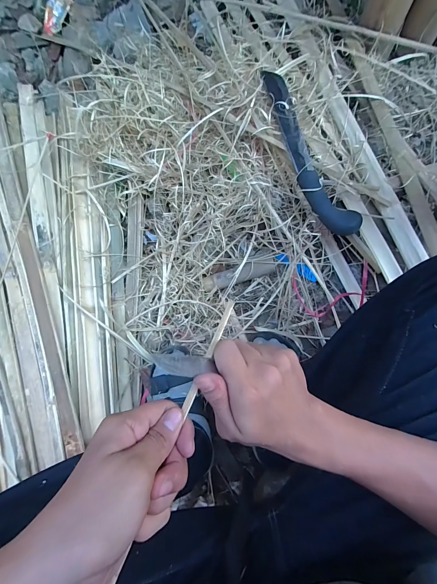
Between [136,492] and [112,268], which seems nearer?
[136,492]

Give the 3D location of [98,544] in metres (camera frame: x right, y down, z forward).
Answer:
(-0.061, 0.128, 0.137)

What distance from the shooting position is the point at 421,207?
18.51 inches

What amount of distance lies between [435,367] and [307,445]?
0.513 ft

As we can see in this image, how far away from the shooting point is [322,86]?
573mm

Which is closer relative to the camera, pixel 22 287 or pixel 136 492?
pixel 136 492

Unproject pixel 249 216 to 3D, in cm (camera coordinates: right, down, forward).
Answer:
(6.7, -16.2, 58.0)

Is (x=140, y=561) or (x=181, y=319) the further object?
(x=181, y=319)

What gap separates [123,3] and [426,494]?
1.162 meters

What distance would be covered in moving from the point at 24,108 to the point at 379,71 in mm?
786

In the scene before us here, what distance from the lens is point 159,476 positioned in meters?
0.177

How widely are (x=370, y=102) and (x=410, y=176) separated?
0.607 feet

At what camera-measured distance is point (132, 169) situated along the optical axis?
59.9cm

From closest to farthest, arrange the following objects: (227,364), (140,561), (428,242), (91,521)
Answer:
1. (91,521)
2. (227,364)
3. (140,561)
4. (428,242)

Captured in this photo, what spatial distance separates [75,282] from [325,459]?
0.564m

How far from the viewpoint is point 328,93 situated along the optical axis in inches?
22.04

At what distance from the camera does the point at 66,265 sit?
59.3 cm

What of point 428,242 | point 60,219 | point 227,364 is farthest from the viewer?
point 60,219

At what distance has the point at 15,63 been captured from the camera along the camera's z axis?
29.64 inches

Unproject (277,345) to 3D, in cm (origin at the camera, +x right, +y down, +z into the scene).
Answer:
(12.2, 11.0, 55.9)

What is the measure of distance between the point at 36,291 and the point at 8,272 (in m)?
0.074

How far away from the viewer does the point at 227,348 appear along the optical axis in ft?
0.760

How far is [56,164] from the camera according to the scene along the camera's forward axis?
2.028 ft
